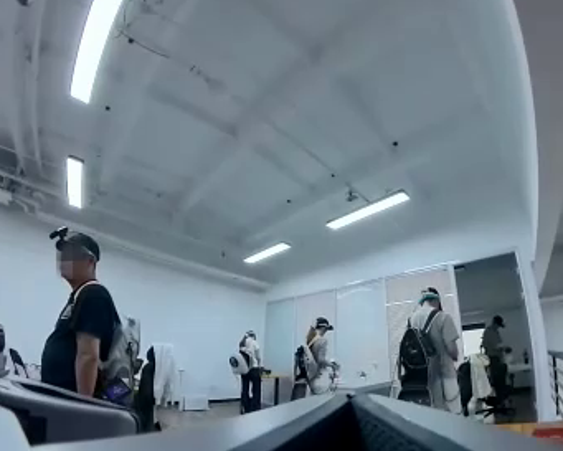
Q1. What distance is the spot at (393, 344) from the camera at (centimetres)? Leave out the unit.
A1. 308.2

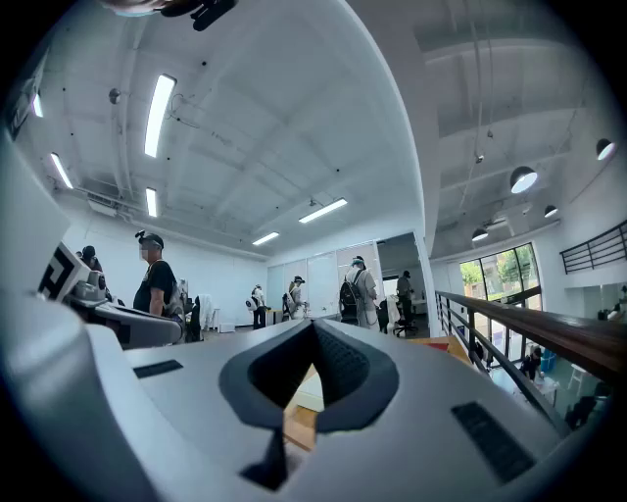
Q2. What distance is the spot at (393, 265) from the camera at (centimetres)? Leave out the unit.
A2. 522.7

